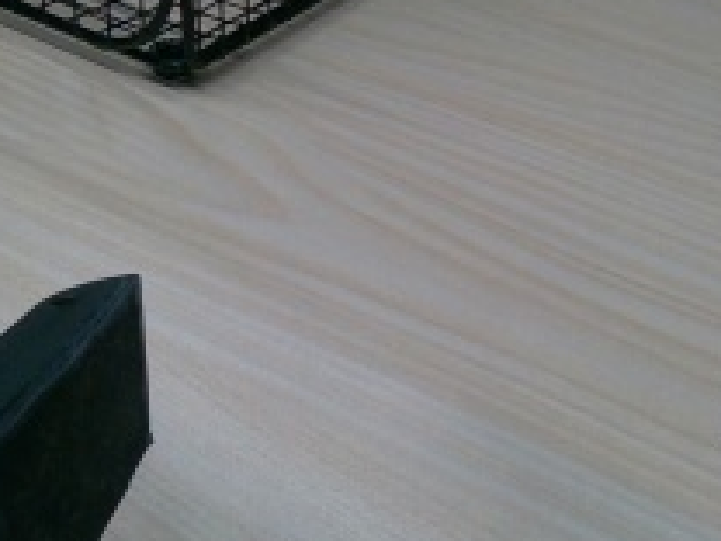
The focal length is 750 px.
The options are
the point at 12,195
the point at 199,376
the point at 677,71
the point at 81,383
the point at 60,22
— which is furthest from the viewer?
the point at 677,71

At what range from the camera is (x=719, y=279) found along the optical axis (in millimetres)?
198

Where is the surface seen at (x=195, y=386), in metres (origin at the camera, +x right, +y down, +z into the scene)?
(-0.033, 0.023, 0.150)

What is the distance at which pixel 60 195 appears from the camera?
189 mm

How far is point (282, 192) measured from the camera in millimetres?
201

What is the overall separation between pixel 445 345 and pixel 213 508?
0.205ft

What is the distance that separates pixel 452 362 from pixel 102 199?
0.316 ft

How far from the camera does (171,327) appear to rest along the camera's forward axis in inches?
6.35

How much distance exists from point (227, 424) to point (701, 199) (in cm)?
16.0

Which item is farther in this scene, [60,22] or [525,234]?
[60,22]

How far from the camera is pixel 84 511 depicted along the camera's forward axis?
0.073 metres

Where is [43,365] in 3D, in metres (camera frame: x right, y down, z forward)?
(-0.028, 0.008, 0.066)

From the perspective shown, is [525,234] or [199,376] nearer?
[199,376]

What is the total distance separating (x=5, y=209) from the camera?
0.182m

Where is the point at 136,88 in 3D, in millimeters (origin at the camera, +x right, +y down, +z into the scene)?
(-69, -56, 230)

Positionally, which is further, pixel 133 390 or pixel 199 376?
pixel 199 376

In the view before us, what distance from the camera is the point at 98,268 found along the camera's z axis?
0.172 metres

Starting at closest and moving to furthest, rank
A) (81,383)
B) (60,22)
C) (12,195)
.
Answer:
1. (81,383)
2. (12,195)
3. (60,22)

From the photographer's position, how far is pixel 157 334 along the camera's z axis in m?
0.159

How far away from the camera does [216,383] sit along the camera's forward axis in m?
0.152

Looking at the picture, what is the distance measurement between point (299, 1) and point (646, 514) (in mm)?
207

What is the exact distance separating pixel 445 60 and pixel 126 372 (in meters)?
0.217

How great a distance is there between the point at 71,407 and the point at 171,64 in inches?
7.06
